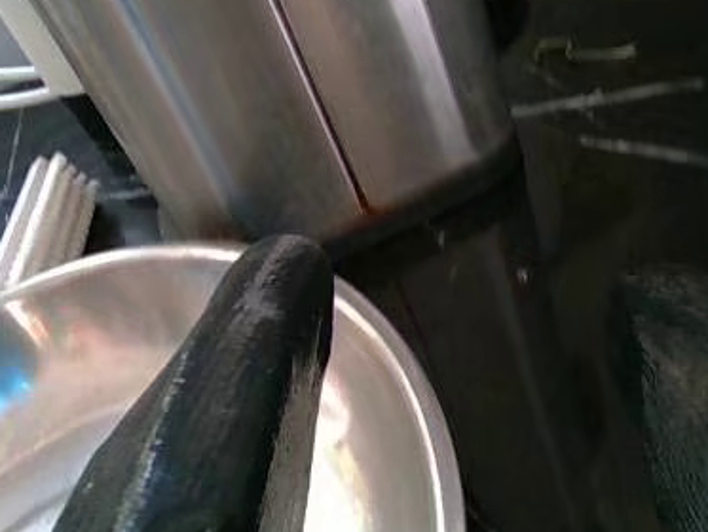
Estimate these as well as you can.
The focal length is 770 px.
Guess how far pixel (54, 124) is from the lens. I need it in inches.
14.3 inches

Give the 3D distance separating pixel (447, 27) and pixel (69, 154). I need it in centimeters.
19.9 centimeters

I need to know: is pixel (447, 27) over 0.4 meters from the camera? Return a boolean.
false

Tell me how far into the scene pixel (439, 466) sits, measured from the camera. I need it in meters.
0.129 meters

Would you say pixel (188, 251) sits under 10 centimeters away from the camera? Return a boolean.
false

